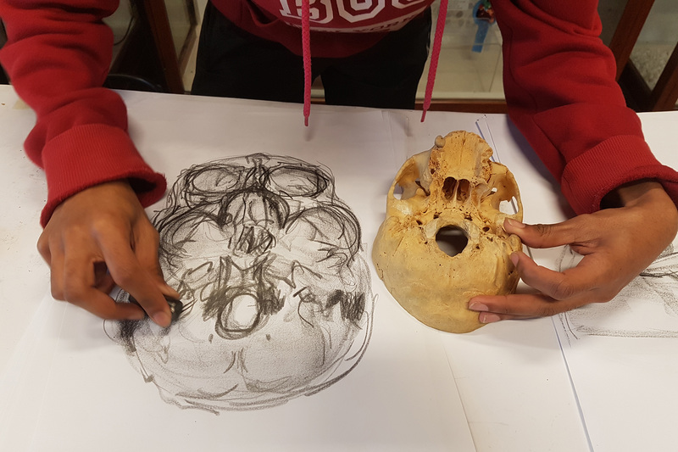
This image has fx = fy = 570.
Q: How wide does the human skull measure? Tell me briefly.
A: Probably around 0.123 m.
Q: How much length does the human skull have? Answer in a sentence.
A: It's 0.175 m long.
